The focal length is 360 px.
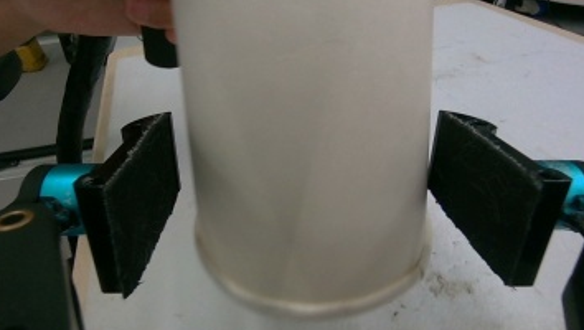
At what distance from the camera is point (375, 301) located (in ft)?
0.35

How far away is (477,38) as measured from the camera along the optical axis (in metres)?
0.43

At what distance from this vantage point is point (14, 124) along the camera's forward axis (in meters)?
1.67

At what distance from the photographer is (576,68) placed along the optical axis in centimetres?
36.3

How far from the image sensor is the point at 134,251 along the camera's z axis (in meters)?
0.08

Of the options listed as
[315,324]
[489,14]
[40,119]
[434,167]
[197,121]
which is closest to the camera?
[197,121]

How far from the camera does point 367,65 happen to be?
0.244 feet

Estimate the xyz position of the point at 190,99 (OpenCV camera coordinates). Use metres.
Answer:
(-0.025, -0.016, 0.087)

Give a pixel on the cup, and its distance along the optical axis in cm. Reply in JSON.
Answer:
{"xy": [306, 122], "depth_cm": 7.6}

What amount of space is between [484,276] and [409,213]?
0.12 metres

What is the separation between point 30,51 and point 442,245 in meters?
2.61

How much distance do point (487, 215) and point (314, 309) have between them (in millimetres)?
52

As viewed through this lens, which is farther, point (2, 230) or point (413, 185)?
point (413, 185)

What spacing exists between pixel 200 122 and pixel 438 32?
449 millimetres

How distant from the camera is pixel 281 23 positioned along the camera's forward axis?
0.228 feet

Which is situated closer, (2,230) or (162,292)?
(2,230)

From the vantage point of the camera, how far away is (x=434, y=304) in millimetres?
175

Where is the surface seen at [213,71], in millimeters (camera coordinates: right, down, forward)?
(-17, -21, 78)
